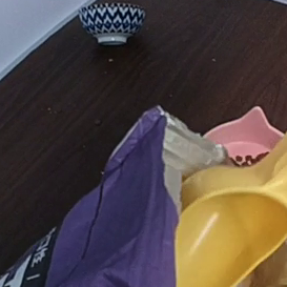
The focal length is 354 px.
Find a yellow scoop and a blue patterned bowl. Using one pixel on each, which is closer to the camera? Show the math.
Yellow scoop: pixel (232, 239), depth ~ 16.6 cm
Blue patterned bowl: pixel (112, 21), depth ~ 53.4 cm
Compare the depths: 16.6 < 53.4
Closer: yellow scoop
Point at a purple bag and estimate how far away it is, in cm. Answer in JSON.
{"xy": [106, 271], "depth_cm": 9.9}
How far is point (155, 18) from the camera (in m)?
0.650
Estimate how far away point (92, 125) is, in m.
0.498
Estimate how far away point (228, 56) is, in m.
0.567
